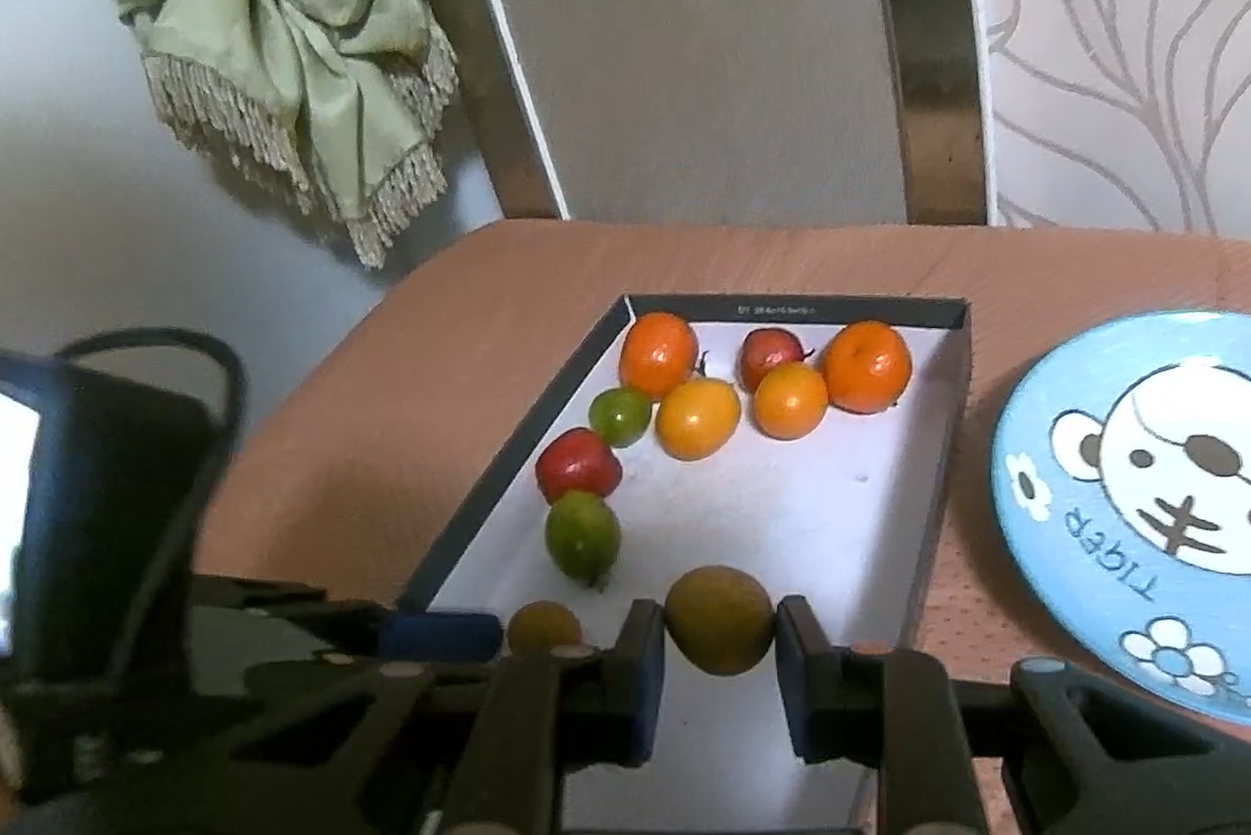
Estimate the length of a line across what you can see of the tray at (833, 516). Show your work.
Physical size ≈ 18.7 cm
Opposite edges: (490, 467), (946, 472)
Size in pixels = √((946 - 490)² + (472 - 467)²) = 456 px
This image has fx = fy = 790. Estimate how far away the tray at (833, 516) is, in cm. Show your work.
Depth = focal length × physical size / size in pixels = 790 × 18.7 / 456 = 32.4 cm
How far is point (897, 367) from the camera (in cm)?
32.8
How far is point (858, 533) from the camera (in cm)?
29.6
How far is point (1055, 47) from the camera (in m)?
0.460
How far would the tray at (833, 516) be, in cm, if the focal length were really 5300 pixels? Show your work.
Depth = focal length × physical size / size in pixels = 5300 × 18.7 / 456 = 217.3 cm
